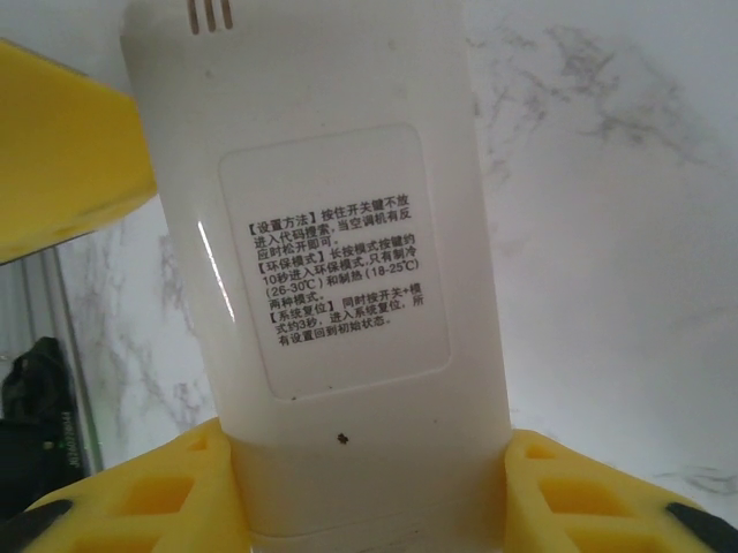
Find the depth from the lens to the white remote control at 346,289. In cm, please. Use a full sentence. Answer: The estimated depth of the white remote control at 346,289 from the camera is 7.4 cm.
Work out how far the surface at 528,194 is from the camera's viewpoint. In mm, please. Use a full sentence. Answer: The distance between the lens and the surface at 528,194 is 203 mm.
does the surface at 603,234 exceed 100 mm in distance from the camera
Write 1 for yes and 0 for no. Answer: 1
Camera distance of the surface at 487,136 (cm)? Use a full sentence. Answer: In camera coordinates, the surface at 487,136 has a depth of 22.2 cm.
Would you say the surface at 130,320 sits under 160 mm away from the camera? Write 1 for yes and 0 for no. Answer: 0
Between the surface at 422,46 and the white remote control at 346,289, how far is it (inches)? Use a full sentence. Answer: distance from the white remote control at 346,289 to the surface at 422,46 is roughly 1.6 in
